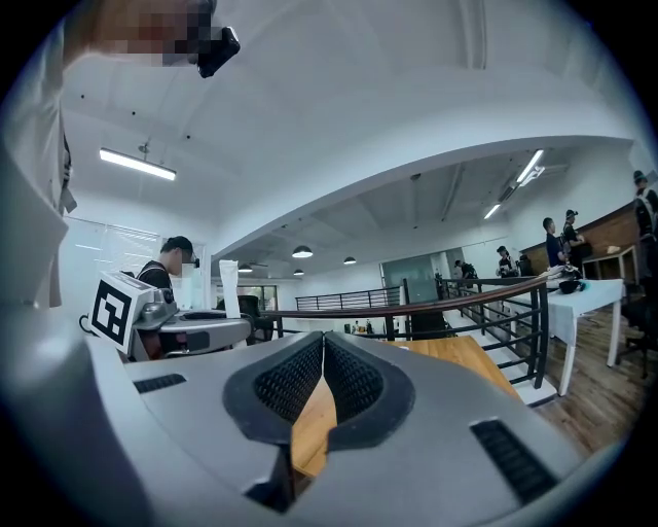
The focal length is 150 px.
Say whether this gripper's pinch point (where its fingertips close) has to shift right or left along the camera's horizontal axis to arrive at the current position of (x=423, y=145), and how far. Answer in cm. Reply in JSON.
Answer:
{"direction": "right", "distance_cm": 94.2}

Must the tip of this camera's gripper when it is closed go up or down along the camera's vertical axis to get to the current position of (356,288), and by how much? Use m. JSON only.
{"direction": "down", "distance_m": 1.437}

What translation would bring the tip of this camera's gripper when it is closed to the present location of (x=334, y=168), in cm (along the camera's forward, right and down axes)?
(161.5, 7.3, -116.5)

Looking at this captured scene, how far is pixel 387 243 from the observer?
7.463m

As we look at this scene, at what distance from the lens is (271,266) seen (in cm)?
726.1

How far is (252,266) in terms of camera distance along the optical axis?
6.296 m

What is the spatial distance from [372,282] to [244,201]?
6610mm

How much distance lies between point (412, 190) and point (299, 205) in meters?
4.086

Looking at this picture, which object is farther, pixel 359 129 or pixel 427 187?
pixel 427 187

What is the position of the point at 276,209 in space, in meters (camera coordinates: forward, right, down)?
(2.177, -0.788, -0.751)

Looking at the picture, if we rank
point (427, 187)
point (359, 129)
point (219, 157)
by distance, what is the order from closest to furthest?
1. point (359, 129)
2. point (219, 157)
3. point (427, 187)

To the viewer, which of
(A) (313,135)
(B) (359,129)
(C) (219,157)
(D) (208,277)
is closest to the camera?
(B) (359,129)

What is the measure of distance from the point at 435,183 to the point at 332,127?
148.03 inches

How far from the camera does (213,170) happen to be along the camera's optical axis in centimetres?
272.1

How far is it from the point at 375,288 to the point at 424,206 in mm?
4366

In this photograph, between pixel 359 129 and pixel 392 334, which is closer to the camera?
pixel 392 334

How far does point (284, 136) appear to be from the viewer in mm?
2370

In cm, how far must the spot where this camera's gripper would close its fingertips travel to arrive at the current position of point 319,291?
888.7

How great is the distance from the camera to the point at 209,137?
6.466 ft

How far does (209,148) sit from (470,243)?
9.531 metres

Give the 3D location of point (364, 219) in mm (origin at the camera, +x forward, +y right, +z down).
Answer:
(6038, 1412, -1620)

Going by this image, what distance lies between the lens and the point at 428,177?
3.634 m

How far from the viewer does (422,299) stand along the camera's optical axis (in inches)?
270.09

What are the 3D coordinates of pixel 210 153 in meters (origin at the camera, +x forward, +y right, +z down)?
(2.315, -2.406, -2.150)

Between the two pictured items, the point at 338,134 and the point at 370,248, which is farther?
the point at 370,248

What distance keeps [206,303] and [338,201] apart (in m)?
3.549

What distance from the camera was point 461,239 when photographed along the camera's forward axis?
5.848m
